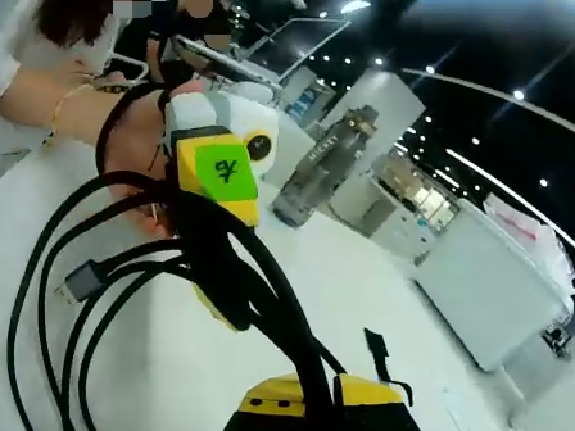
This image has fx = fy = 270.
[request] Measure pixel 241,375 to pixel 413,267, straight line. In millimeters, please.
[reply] Around 832 mm, point to point.
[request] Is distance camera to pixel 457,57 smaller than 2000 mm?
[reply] no
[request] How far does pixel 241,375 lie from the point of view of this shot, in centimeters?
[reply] Roughly 18.0 cm.
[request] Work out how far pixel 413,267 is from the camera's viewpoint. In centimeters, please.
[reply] Around 85.9 cm.
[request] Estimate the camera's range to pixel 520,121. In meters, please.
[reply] Somewhere near 2.567 m.
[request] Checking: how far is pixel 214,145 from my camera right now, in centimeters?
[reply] Looks like 10.0 cm.
